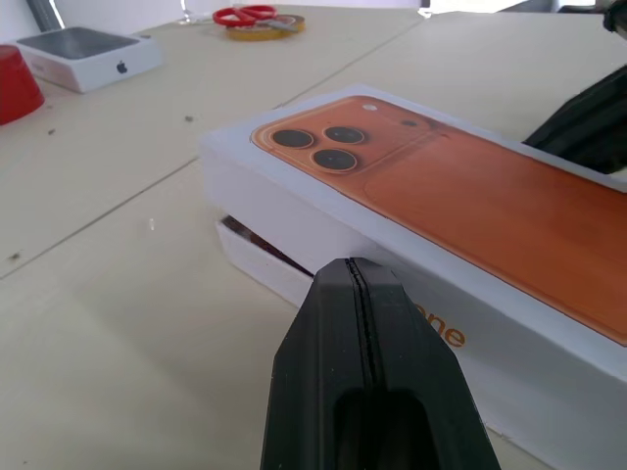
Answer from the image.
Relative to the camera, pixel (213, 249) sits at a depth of 172 mm.
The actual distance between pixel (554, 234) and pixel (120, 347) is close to 142 mm.
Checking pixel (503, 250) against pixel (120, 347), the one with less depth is pixel (503, 250).
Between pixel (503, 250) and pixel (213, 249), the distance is 118 mm.
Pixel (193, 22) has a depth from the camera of 579 mm.
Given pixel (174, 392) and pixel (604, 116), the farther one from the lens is pixel (604, 116).
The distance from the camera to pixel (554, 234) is 105 mm.
